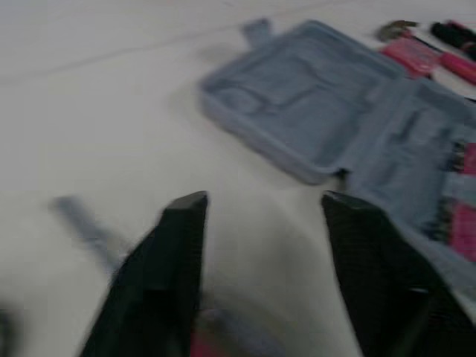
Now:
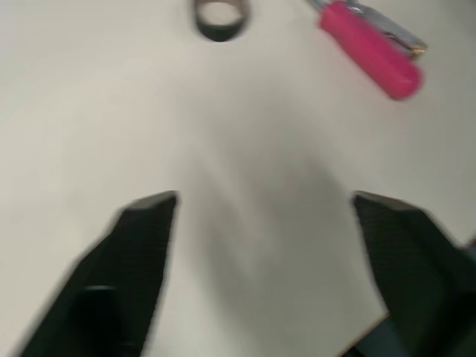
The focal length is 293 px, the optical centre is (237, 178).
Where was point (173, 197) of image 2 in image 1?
on the gripper
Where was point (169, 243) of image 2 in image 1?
on the gripper
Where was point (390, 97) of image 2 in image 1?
out of view
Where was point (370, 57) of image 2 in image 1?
out of view
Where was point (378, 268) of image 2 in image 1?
on the gripper
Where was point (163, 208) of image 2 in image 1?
on the gripper
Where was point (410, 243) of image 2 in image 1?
on the gripper
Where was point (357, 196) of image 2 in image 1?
on the gripper
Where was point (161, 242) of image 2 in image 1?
on the gripper
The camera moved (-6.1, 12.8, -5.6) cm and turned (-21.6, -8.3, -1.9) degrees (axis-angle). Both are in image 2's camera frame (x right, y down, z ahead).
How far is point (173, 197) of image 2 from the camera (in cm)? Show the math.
In image 1: it moves with the camera, so can't triangulate
Depth: about 9.8 cm
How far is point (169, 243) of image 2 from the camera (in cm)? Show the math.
In image 1: it moves with the camera, so can't triangulate
Depth: about 9.1 cm
